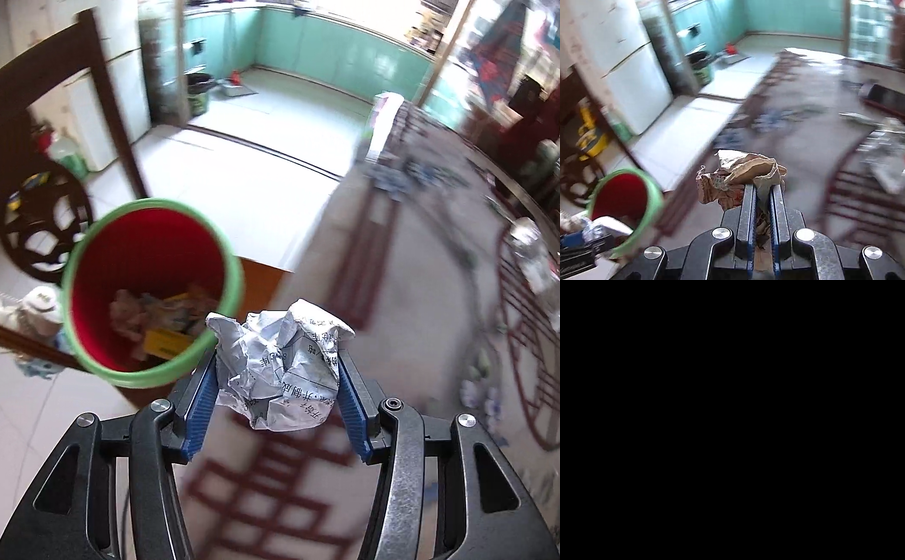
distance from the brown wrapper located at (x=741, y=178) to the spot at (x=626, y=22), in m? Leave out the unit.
1.70
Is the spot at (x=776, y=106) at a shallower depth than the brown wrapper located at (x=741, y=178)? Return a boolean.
false
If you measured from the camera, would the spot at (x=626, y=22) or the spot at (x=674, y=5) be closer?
spot at (x=626, y=22)
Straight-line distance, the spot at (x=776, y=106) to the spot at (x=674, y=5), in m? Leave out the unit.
1.96
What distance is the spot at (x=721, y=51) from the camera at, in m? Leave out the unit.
2.33
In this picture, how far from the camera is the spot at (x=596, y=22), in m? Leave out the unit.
1.13
